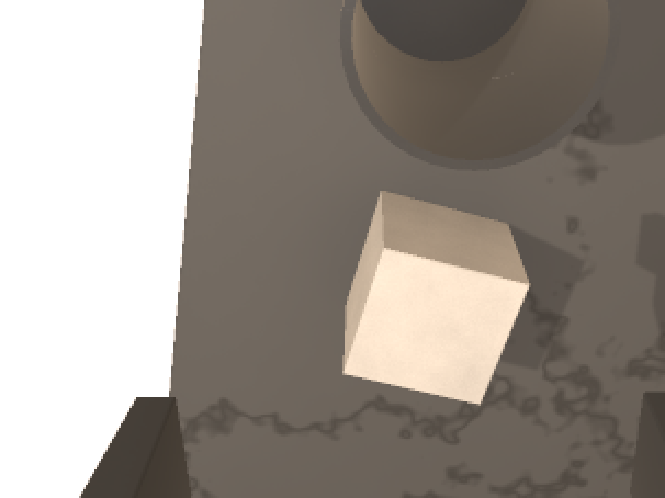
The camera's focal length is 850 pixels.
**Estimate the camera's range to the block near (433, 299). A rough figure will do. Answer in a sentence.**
The distance from the camera to the block near (433, 299) is 0.31 meters.

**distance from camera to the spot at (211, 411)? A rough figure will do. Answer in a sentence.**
In this image, the depth of the spot at (211, 411) is roughly 0.41 meters.

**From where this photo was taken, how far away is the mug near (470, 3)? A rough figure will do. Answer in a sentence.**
From the lens, the mug near (470, 3) is about 0.31 meters away.

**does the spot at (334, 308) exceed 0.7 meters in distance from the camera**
No.

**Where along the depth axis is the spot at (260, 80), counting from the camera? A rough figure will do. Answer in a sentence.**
The spot at (260, 80) has a depth from the camera of 0.34 meters.

